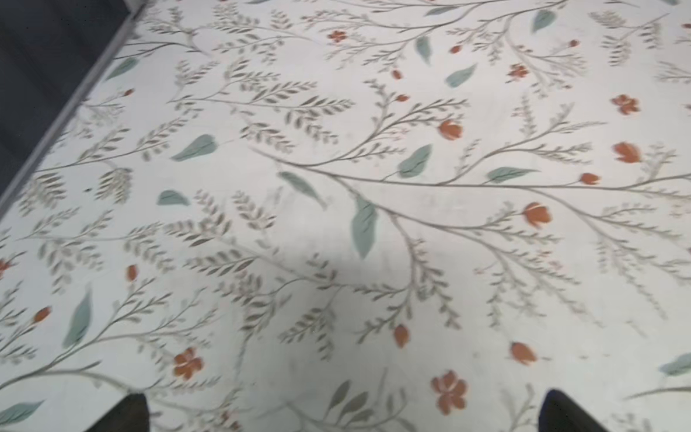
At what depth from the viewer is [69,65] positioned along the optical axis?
1.224 ft

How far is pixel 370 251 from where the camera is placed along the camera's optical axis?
223 mm

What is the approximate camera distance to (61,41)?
36.1cm

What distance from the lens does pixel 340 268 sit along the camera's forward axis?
22.0cm

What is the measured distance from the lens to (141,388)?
0.20 metres

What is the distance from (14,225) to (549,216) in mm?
328

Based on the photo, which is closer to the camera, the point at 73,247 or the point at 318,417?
the point at 318,417

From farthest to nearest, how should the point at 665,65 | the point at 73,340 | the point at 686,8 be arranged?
the point at 686,8
the point at 665,65
the point at 73,340

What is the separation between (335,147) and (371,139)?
0.080 ft

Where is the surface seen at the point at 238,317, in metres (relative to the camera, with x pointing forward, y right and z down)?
(0.211, -0.056, 0.049)

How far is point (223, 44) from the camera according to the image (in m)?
0.32

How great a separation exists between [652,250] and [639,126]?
0.08m

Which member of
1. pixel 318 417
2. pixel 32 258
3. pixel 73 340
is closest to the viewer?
pixel 318 417

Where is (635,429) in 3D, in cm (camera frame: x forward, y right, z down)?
(17.4, 12.3, 8.4)

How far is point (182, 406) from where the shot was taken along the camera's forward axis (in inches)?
7.57

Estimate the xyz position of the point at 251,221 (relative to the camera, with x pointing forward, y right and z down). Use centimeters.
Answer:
(23.8, -5.7, 0.2)

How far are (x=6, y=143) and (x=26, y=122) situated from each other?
25mm

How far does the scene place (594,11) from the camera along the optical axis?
307 mm

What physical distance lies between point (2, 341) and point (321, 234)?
180mm

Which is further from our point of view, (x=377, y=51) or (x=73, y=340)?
(x=377, y=51)

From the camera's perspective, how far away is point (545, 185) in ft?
0.77

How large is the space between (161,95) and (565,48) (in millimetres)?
308

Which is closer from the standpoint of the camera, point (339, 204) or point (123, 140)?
point (339, 204)
